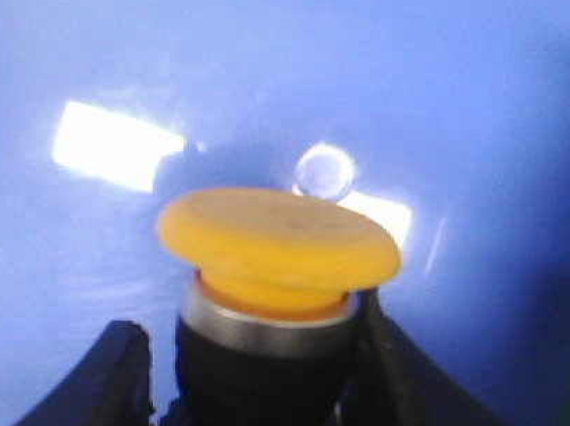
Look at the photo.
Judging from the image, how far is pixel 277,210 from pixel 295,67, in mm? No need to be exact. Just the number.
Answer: 75
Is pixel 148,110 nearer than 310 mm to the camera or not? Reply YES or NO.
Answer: YES
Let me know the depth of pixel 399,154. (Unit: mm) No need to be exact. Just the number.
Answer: 192
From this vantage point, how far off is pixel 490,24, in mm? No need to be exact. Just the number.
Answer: 191
